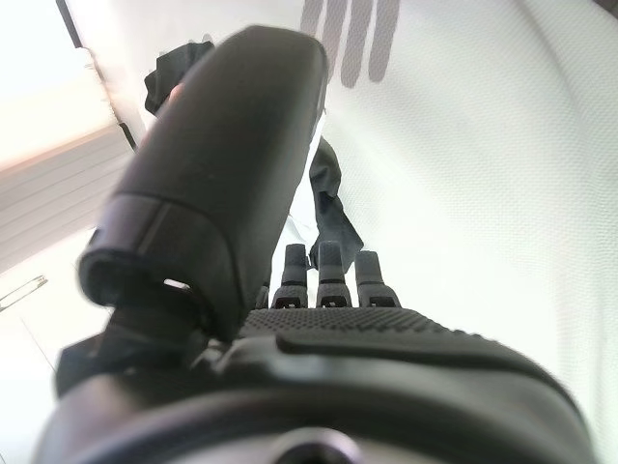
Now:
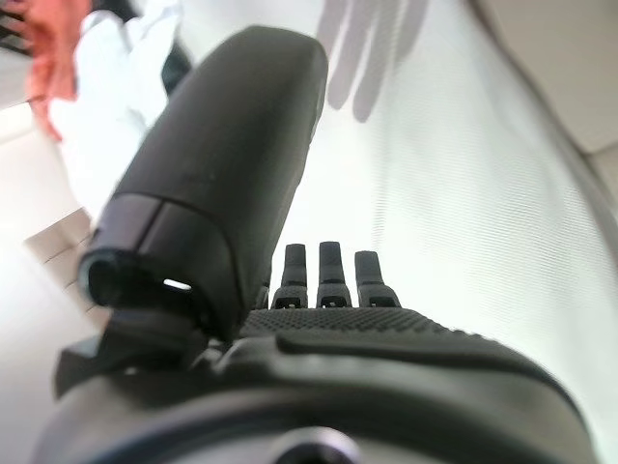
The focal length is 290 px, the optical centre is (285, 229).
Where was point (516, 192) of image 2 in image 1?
out of view
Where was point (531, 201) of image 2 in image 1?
out of view
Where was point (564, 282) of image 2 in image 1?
out of view
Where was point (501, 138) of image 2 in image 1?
out of view
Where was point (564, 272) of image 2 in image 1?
out of view
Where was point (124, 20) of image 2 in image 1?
hidden
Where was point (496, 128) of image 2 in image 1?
out of view
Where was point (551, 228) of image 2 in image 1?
out of view
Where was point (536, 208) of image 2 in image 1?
out of view
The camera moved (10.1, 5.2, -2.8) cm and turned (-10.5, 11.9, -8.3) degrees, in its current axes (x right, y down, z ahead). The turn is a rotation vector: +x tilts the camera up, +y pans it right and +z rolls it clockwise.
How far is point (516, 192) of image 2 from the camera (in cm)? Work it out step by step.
Same point in image 1: out of view, so can't triangulate
Depth by eye: about 28.9 cm
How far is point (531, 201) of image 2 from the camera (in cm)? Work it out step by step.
Same point in image 1: out of view, so can't triangulate
Depth by eye: about 29.0 cm
